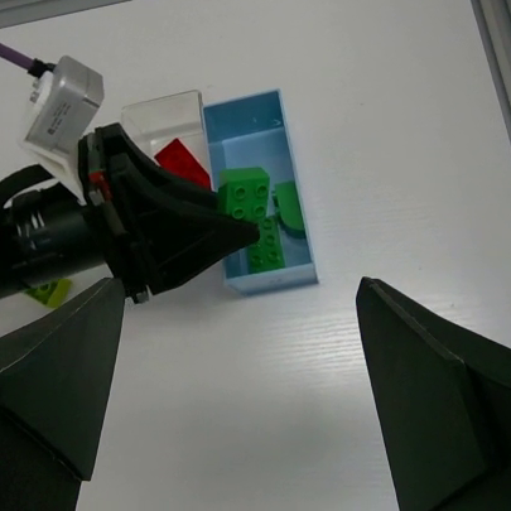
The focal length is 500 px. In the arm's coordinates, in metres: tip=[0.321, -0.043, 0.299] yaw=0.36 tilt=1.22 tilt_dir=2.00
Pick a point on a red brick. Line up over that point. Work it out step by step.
Red brick: pixel (174, 158)
Going straight down, the gripper lands at: (316, 359)
Offset right in the picture ≈ -0.126 m
Offset up in the picture ≈ 0.194 m
Picture right, in the arm's axes = (cos(yaw), sin(yaw)) = (cos(0.36), sin(0.36)) = (0.936, 0.352)
Picture up, in the arm's axes = (-sin(yaw), cos(yaw)) = (-0.352, 0.936)
Move = offset right × picture right + offset up × picture up = -0.126 × (0.936, 0.352) + 0.194 × (-0.352, 0.936) = (-0.186, 0.137) m
Goal = tip + move = (0.321, -0.043) + (-0.186, 0.137) = (0.135, 0.094) m
Length of the move = √((-0.186)² + 0.137²) = 0.231 m
Lined up before moving (within 0.02 m)? 0.231 ≥ 0.02, so no
